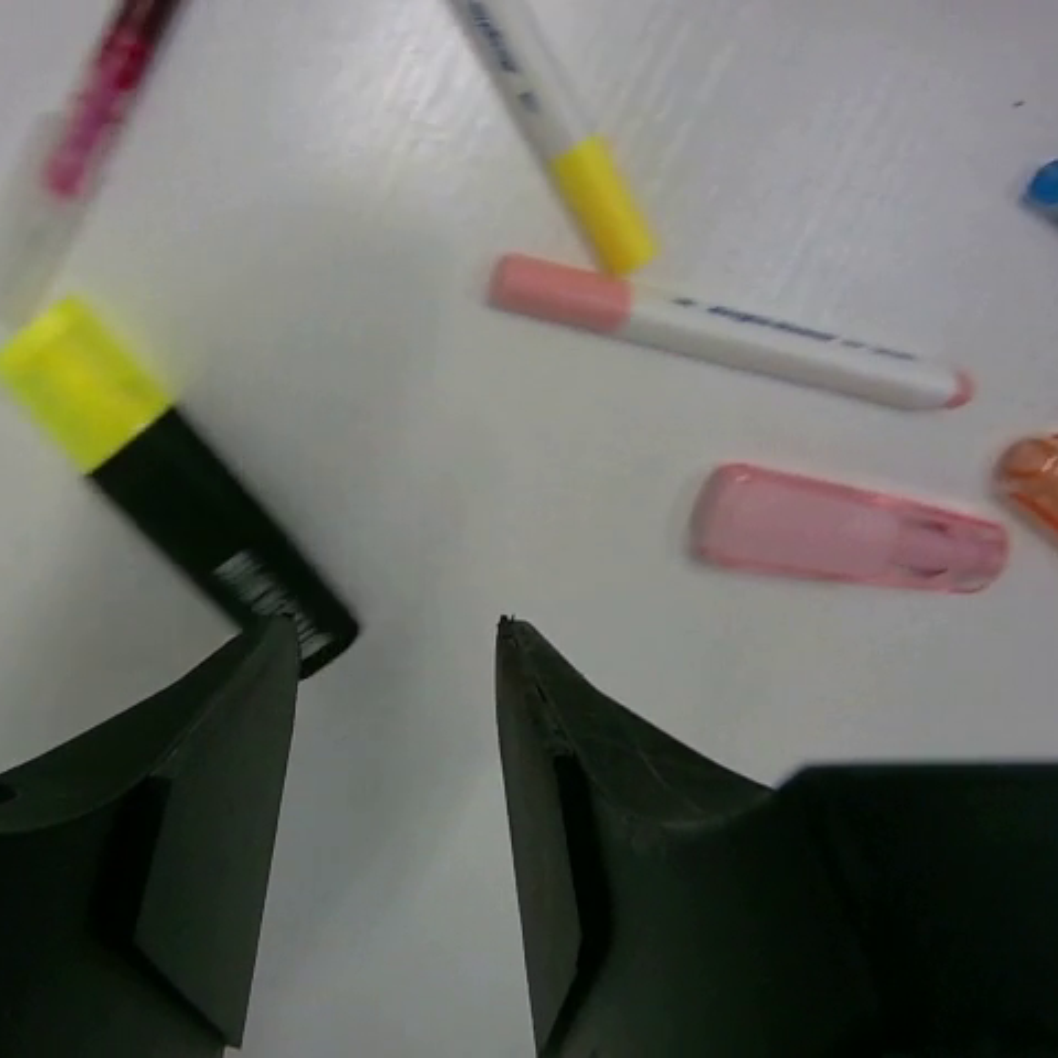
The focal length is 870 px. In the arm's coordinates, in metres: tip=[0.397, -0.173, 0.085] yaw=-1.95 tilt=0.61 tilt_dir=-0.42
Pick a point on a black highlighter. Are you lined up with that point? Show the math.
Black highlighter: pixel (69, 373)
Going straight down, the gripper lands at: (390, 530)
Error right in the picture ≈ -0.069 m
Error up in the picture ≈ 0.041 m
Picture right, in the arm's axes = (cos(yaw), sin(yaw)) = (cos(-1.95), sin(-1.95)) = (-0.370, -0.929)
Picture up, in the arm's axes = (-sin(yaw), cos(yaw)) = (0.929, -0.370)
Move = error right × picture right + error up × picture up = -0.069 × (-0.370, -0.929) + 0.041 × (0.929, -0.370) = (0.064, 0.049) m
Target = tip + move = (0.397, -0.173) + (0.064, 0.049) = (0.461, -0.124) m
Distance to move = √(0.064² + 0.049²) = 0.081 m
Lined up (within 0.02 m)? 0.081 ≥ 0.02, so no
